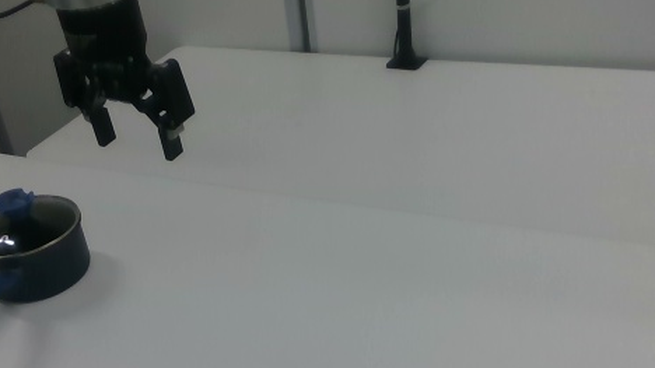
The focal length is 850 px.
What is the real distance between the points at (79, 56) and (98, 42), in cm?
2.9
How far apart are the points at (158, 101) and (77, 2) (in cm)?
12.7
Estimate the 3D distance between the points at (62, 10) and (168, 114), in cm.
13.6
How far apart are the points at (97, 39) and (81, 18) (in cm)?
2.2
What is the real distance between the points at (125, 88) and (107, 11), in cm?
7.6
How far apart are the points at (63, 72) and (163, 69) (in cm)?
12.9
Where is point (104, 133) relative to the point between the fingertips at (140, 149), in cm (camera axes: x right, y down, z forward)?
-4.0, -1.8, 1.2
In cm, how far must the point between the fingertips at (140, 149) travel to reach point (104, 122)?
5.0
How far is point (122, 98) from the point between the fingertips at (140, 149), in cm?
6.7
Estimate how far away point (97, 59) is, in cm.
78.6
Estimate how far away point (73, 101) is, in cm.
87.8
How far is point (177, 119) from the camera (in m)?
0.81
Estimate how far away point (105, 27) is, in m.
0.77
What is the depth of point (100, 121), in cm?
88.9
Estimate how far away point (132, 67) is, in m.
0.80
